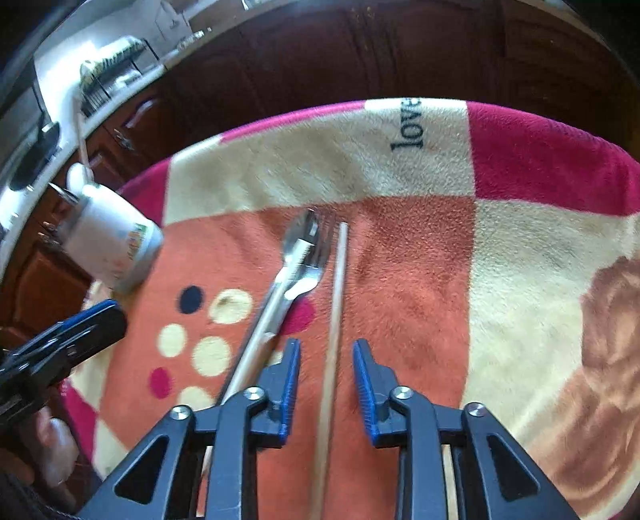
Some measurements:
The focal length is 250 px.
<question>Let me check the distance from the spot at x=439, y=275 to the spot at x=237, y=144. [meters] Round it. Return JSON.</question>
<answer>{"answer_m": 0.22}</answer>
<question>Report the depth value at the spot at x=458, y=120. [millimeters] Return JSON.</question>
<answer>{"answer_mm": 136}</answer>
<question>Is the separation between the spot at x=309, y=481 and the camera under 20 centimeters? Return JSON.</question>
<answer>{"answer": true}</answer>
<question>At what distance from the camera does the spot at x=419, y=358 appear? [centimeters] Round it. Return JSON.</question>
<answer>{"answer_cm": 12}</answer>
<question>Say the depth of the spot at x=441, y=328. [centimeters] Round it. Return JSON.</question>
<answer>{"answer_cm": 13}</answer>
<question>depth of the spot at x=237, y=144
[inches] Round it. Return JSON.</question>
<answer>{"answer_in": 8}</answer>
